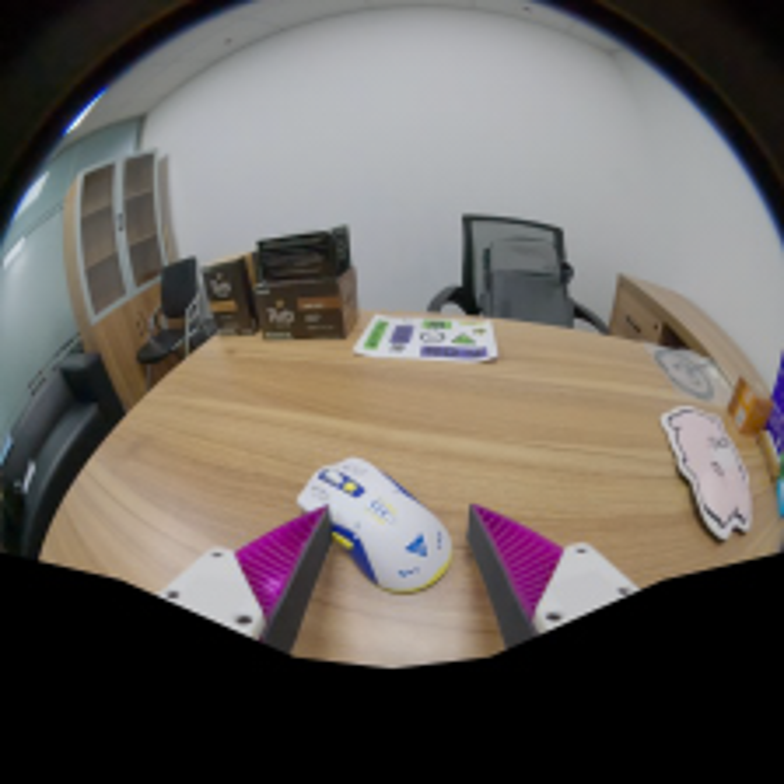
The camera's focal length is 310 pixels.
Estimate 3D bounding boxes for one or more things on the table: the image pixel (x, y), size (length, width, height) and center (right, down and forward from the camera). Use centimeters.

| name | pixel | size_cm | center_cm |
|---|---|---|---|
| white computer mouse | [383, 526] | [10.0, 5.4, 4.6] | [-1.0, 9.0, 18.8] |

